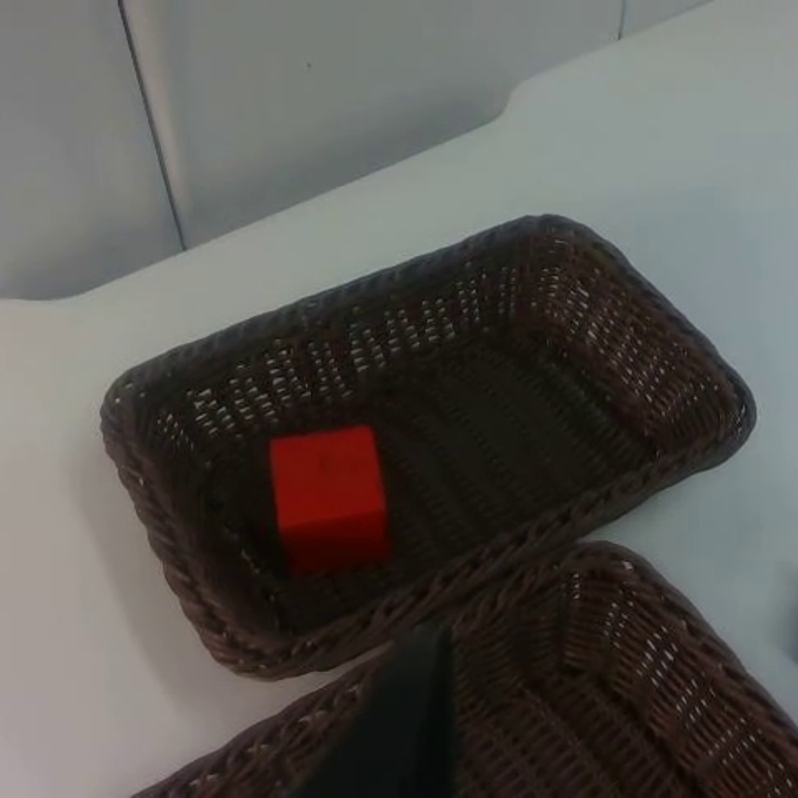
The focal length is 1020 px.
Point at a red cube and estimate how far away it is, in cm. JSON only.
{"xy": [326, 472], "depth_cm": 47.7}
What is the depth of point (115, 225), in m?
0.657
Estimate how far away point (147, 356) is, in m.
0.606
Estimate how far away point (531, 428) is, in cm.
56.7
